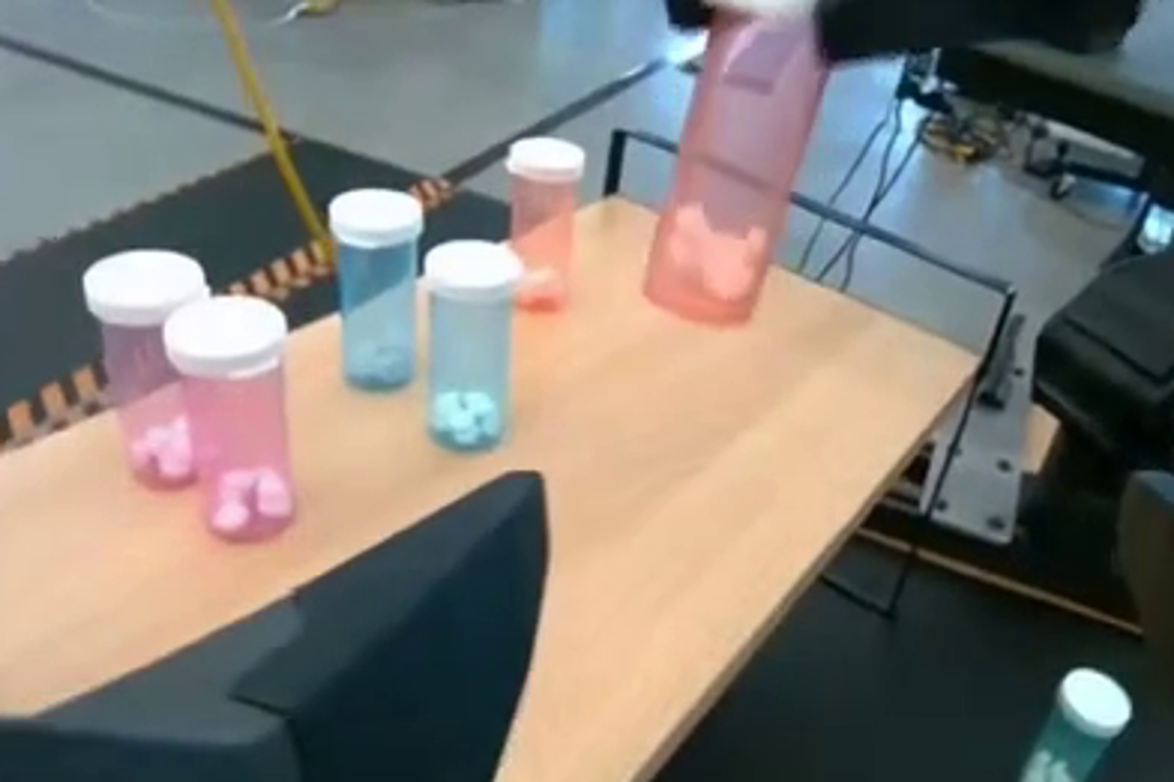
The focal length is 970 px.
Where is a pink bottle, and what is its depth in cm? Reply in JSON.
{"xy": [735, 151], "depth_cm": 18.0}
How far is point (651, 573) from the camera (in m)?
0.273
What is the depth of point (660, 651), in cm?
25.0
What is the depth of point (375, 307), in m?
0.303
